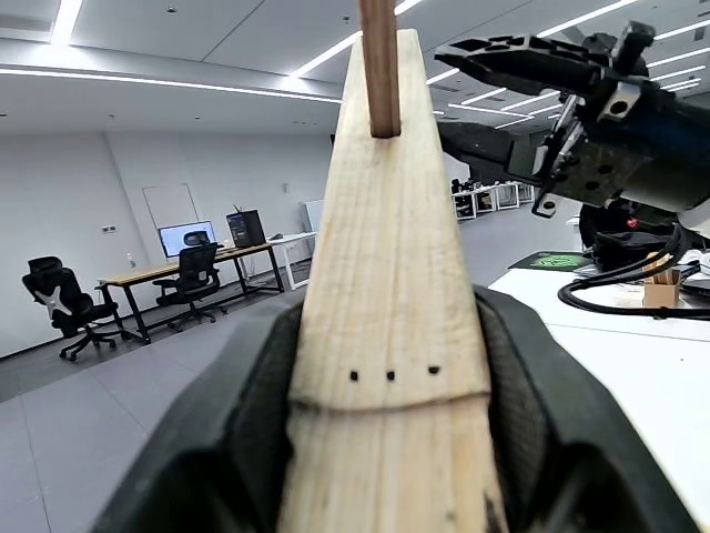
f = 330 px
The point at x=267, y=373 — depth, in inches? 2.5 in
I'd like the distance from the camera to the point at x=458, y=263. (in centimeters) 8.5 cm
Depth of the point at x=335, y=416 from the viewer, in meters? 0.068 m
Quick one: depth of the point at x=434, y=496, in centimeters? 6.2 cm
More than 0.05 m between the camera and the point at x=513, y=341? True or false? true
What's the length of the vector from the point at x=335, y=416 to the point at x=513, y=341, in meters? 0.038 m
